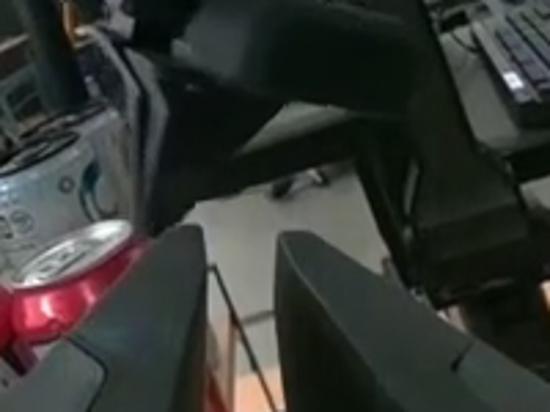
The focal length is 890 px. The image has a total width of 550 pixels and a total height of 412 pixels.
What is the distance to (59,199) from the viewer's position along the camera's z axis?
1.260 ft

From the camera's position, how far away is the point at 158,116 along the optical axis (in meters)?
0.31

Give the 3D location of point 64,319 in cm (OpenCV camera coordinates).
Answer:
(-7.9, 4.2, 33.2)

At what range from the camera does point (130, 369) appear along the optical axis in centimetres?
6.9

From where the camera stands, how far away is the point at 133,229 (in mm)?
352

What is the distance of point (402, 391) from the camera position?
7.0cm

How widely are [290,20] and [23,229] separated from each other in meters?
0.20

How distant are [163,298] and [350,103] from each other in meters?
0.17

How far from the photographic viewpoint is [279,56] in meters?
0.23

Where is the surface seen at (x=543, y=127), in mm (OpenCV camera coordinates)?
(253, -78, 891)

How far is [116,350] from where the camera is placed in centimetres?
7.2

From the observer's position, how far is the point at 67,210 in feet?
1.27

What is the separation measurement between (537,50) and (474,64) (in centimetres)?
10.7

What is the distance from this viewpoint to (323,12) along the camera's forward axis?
239 mm

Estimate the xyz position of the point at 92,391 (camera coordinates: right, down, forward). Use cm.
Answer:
(-1.3, 1.3, 6.5)
